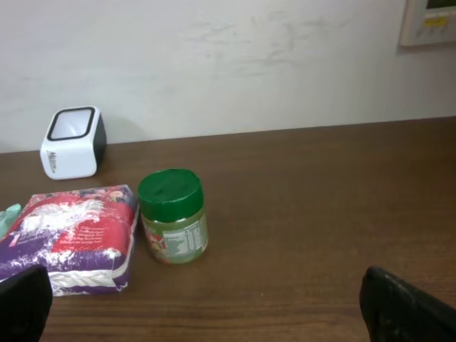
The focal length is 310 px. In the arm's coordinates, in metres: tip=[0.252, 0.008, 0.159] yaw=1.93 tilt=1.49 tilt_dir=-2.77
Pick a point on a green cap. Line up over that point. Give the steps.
Green cap: pixel (170, 190)
Where the gripper would land: below the image
Gap right in the image ~ -0.042 m
Gap up in the image ~ 0.192 m
Image right, in the arm's axes = (cos(yaw), sin(yaw)) = (cos(1.93), sin(1.93)) = (-0.352, 0.936)
Image up, in the arm's axes = (-sin(yaw), cos(yaw)) = (-0.936, -0.352)
Move = gap right * image right + gap up * image up = -0.042 * (-0.352, 0.936) + 0.192 * (-0.936, -0.352) = (-0.165, -0.107) m
New position = tip + move = (0.252, 0.008) + (-0.165, -0.107) = (0.087, -0.099) m
Distance to move = sqrt((-0.165)**2 + (-0.107)**2) = 0.197 m
Lined up to begin with (within 0.02 m)? 0.197 >= 0.02, so no
